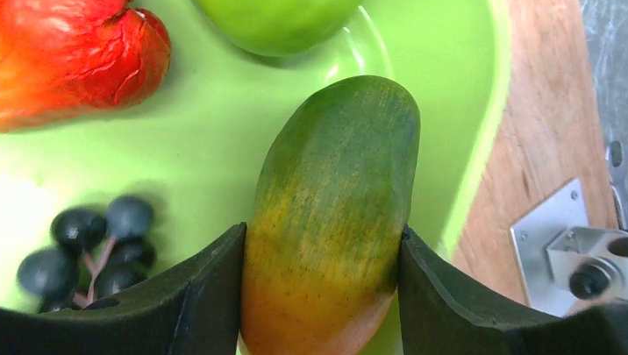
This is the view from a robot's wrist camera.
In this image, the depth of the spot at pixel <617, 10> is roughly 37 cm.
Between the wooden board near <547, 136> and the green-to-orange toy mango near <337, 180>, the object deeper in the scene is the wooden board.
Along the camera's viewing axis, the spot at pixel <139, 313> is 7 cm out.
Comparing how far the spot at pixel <6, 92> and the spot at pixel <38, 151> are from the camera, the nearer is the spot at pixel <6, 92>.
The segment joining the green-to-orange toy mango near <337, 180> and the wooden board near <547, 136> has a length of 25 cm.
From the spot at pixel <585, 121> to the spot at pixel <139, 313> it is 38 cm.
The real-world distance between the spot at pixel <181, 128> and the spot at pixel <38, 151> is approximately 5 cm.
